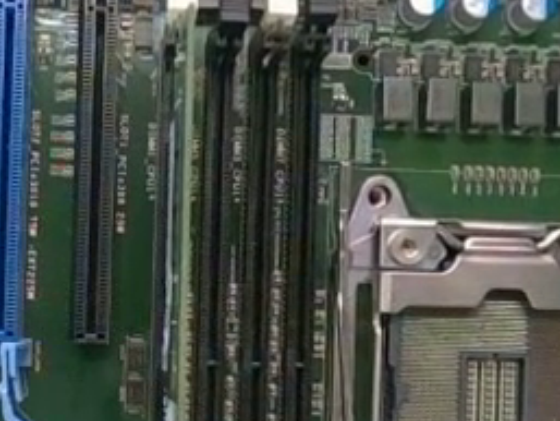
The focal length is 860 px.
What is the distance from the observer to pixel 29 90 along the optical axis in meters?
0.20

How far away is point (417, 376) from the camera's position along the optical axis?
209 mm

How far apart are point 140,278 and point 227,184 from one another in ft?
0.10

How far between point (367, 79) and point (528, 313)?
68 mm

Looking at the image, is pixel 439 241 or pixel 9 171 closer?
pixel 9 171

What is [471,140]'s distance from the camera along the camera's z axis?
0.726 ft

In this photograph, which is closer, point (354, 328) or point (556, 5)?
point (354, 328)

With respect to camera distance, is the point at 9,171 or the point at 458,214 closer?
the point at 9,171

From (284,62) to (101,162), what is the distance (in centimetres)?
4.9

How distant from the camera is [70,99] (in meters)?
0.20

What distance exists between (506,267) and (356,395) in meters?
0.05

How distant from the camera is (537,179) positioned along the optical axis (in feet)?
0.73

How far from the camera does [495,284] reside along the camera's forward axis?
0.21 metres

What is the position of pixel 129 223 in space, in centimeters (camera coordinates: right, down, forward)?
(-3.6, 0.3, 20.3)

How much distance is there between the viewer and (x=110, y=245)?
20.0 cm

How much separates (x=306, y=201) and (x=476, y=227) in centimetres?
4.1

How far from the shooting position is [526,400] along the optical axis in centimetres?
21.3

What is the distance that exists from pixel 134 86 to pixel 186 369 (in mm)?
69

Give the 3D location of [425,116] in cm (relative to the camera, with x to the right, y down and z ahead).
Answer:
(3.3, -2.1, 21.5)

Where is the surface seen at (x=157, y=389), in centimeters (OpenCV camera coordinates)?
(-2.9, 4.2, 19.9)

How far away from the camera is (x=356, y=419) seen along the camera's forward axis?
0.20 m
